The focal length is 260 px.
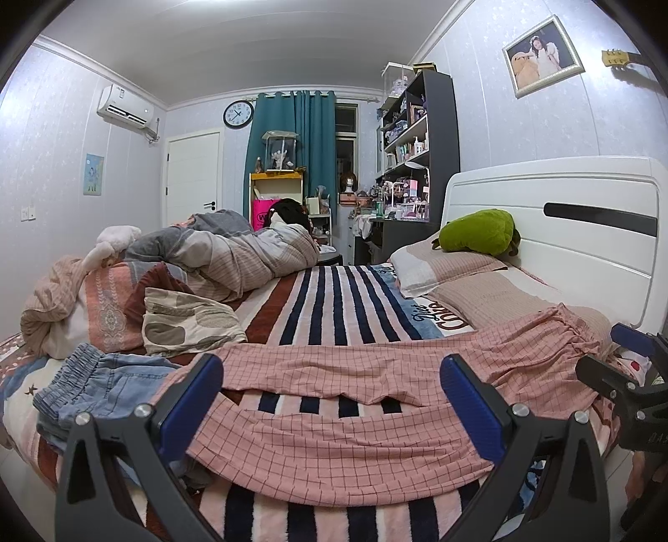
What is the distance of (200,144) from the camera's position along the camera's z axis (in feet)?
9.057

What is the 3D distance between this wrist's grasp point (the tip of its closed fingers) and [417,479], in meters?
0.245

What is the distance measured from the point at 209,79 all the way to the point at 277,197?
1859mm

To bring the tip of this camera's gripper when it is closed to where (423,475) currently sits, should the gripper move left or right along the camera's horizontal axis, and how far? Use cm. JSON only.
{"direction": "right", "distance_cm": 11.1}

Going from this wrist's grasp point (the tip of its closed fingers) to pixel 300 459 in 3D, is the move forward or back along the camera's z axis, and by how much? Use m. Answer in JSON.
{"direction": "forward", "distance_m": 0.148}

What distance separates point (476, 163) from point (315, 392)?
1.662 m

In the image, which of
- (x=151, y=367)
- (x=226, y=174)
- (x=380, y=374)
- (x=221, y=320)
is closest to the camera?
(x=151, y=367)

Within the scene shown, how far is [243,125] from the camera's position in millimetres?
2754

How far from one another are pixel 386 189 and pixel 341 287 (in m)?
1.748

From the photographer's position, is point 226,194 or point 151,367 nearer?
point 151,367

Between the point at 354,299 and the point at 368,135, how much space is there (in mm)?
2830

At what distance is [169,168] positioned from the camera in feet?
9.145

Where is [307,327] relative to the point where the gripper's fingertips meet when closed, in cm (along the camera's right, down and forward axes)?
(-6.9, 9.7, 58.9)

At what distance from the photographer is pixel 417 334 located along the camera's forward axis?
2.201 feet

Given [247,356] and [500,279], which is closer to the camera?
[247,356]

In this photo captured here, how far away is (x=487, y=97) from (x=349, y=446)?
184.0 centimetres

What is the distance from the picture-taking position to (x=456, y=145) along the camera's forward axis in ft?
4.975

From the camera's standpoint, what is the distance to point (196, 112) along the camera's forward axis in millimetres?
2611

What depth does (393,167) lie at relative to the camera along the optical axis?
2.381m

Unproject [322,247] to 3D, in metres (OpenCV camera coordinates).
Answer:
(-0.088, -0.309, 2.369)

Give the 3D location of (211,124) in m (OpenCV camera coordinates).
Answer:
(-1.621, -2.116, 2.694)

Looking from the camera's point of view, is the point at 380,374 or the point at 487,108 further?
the point at 487,108

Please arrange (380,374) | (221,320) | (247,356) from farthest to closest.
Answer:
(221,320)
(247,356)
(380,374)

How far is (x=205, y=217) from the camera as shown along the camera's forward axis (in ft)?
3.295

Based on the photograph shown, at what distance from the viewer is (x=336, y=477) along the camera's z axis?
250 millimetres

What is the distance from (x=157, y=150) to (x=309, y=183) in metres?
2.244

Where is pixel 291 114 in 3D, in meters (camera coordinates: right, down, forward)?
(-0.502, -2.103, 2.701)
